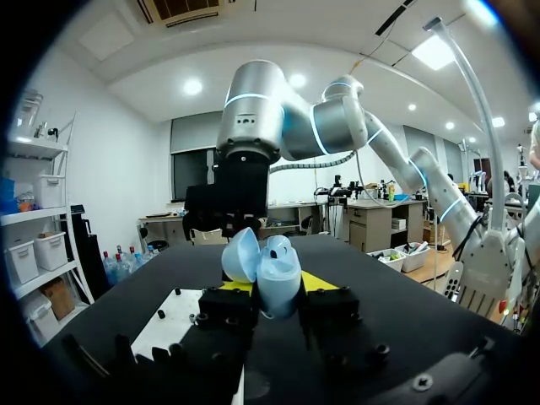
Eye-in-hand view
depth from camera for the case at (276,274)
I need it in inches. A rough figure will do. The camera is 4 in from the case at (276,274).
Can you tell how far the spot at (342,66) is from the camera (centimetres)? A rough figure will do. The camera is 160 cm from the spot at (342,66).
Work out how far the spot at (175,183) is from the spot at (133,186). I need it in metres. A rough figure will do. It comes to 0.97 m.
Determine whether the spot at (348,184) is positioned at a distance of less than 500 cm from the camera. yes
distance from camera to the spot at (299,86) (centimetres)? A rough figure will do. That's 216 cm.
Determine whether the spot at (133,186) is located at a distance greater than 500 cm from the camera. no
